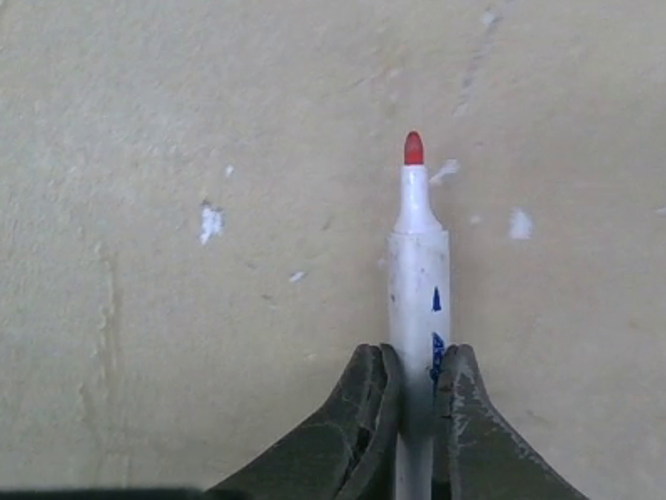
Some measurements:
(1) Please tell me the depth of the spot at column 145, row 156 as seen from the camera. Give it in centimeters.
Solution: The spot at column 145, row 156 sits about 17.1 centimeters away.
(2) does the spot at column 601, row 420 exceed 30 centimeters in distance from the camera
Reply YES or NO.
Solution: NO
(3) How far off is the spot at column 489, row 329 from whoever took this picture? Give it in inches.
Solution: 6.6 inches or so.
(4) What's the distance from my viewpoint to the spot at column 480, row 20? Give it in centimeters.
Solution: 16.2 centimeters from the camera.
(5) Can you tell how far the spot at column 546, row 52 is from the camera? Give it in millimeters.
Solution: It's roughly 162 millimeters from the lens.
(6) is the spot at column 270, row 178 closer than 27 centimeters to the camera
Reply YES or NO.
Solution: YES
